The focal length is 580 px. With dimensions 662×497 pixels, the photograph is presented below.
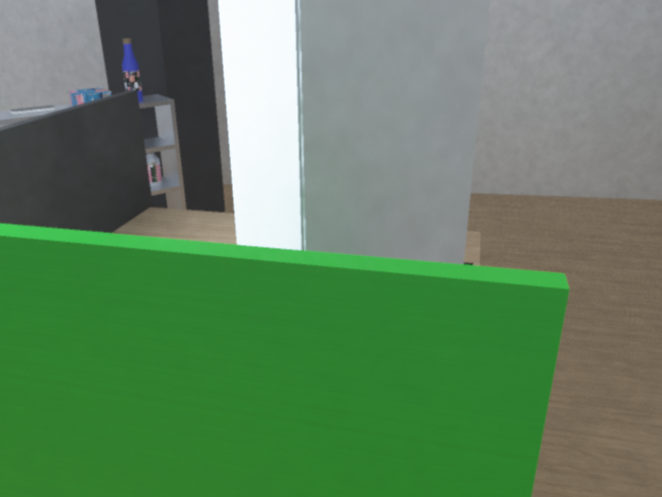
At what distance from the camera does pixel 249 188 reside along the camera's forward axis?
770 mm

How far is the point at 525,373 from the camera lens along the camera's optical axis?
13.56 inches

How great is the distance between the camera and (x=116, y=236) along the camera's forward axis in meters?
0.390

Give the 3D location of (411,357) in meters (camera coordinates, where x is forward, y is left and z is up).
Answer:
(0.358, -0.050, -0.068)

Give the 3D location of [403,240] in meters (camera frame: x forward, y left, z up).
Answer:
(0.825, -0.103, 0.012)

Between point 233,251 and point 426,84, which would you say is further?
point 426,84

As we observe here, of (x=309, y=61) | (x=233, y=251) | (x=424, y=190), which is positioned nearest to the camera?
(x=233, y=251)

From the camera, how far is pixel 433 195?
83.7cm

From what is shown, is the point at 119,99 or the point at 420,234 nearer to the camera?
the point at 420,234

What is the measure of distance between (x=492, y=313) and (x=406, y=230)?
0.493 meters

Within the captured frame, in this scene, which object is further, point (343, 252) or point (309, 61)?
point (343, 252)

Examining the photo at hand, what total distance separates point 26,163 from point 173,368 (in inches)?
28.15

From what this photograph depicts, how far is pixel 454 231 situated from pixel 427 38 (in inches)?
11.74

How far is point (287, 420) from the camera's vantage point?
40.0 centimetres

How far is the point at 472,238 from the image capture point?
1.176m

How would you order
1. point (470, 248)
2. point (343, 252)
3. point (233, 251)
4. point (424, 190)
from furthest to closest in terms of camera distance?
point (470, 248)
point (424, 190)
point (343, 252)
point (233, 251)

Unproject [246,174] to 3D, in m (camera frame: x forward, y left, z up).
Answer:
(0.767, 0.113, 0.099)

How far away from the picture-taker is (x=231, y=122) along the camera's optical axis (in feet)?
2.502

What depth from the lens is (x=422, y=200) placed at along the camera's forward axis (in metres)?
0.825

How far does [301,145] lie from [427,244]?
0.961ft

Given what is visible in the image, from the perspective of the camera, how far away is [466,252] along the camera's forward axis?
1.112m

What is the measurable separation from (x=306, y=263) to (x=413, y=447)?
146mm

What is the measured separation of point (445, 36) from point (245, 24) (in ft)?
0.854
